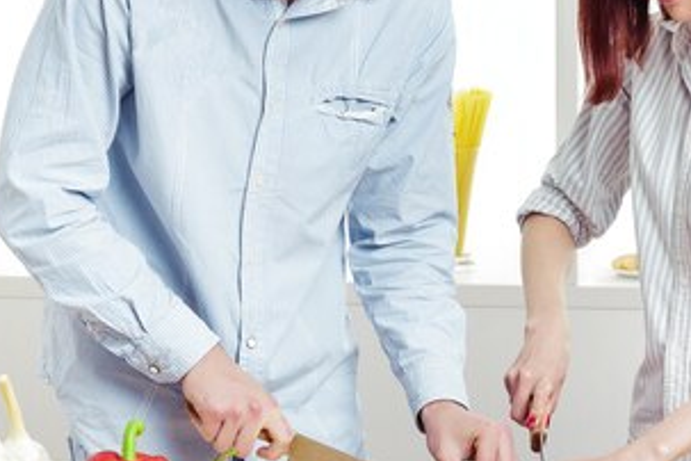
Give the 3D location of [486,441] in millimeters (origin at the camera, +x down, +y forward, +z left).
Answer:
(247, 2509, -166)

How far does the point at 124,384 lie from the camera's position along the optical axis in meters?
2.58

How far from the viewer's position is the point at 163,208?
2.53 m

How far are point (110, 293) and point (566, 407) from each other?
1.54m

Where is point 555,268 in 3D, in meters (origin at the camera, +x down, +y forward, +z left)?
(0.05, 2.81, -0.28)

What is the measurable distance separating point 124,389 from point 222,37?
44 cm

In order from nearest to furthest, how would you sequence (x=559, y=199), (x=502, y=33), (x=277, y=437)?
(x=277, y=437)
(x=559, y=199)
(x=502, y=33)

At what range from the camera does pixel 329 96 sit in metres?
2.57

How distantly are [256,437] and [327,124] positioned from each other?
40 centimetres

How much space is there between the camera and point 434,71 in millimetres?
2663

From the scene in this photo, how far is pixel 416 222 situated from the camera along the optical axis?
2689 mm

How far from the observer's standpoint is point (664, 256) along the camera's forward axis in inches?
103

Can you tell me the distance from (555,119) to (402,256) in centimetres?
143

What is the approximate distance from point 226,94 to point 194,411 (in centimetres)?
38

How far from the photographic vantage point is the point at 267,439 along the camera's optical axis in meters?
2.41

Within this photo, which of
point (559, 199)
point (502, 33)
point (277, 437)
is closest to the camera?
point (277, 437)

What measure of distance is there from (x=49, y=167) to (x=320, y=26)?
0.38 metres

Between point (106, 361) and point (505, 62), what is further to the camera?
point (505, 62)

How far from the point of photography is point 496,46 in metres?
4.23

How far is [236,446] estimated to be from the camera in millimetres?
2394

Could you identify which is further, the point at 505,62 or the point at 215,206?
the point at 505,62

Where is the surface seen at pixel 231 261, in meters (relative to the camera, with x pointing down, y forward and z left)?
(0.04, 2.56, 0.14)

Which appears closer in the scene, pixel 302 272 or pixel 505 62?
pixel 302 272
